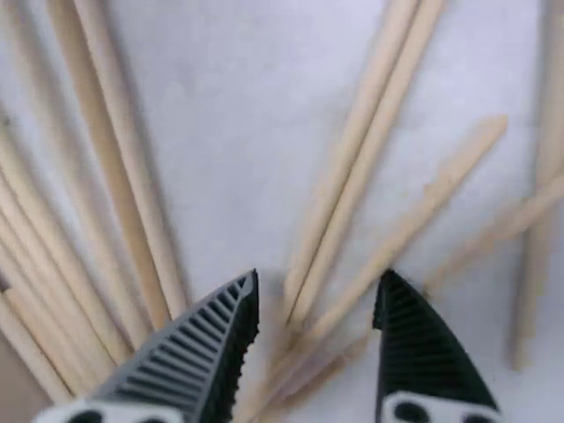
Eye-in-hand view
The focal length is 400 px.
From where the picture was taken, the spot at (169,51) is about 10.9 cm away.
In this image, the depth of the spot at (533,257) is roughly 12.6 cm.
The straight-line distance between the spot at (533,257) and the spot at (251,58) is 10.5 cm.
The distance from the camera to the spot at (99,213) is 12.9 cm.
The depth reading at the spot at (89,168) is 12.3 cm.
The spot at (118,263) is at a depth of 13.4 cm.
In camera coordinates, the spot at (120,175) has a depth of 12.3 cm.
